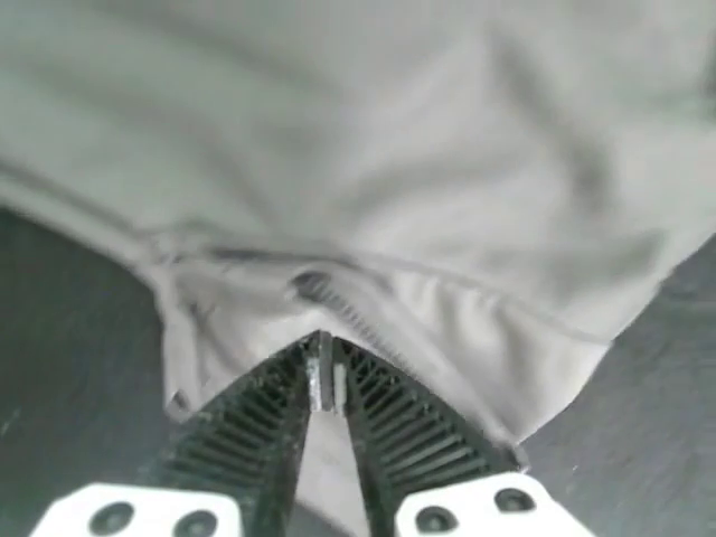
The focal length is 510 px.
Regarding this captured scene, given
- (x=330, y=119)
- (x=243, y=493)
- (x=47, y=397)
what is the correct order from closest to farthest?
(x=243, y=493) → (x=330, y=119) → (x=47, y=397)

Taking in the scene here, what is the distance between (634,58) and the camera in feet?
0.500

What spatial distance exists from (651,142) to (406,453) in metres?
0.126

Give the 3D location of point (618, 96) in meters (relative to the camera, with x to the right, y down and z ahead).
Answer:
(0.080, -0.050, 0.154)

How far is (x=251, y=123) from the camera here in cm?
15.8

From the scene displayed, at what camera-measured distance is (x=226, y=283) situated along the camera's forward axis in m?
0.164

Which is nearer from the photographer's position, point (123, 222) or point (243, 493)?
point (243, 493)

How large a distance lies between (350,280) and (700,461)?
15.1 centimetres

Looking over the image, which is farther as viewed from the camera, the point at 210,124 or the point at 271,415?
the point at 210,124

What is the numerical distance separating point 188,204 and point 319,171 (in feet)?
0.143

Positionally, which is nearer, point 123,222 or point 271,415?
point 271,415

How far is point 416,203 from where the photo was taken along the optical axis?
0.160 m

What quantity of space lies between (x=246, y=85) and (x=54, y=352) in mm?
123

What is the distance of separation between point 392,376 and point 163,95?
112 millimetres

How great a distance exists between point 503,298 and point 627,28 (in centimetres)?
8.8

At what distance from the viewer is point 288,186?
16.1 cm

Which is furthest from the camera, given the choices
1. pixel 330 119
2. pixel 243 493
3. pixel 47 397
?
pixel 47 397

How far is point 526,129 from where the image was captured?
15.8cm

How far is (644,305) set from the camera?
0.563 ft

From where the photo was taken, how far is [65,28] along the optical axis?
0.154 metres

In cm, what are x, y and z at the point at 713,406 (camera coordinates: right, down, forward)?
(13.1, 5.3, 18.4)

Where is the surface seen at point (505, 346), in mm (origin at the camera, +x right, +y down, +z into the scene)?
(49, 27, 164)

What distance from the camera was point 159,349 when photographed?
0.186m
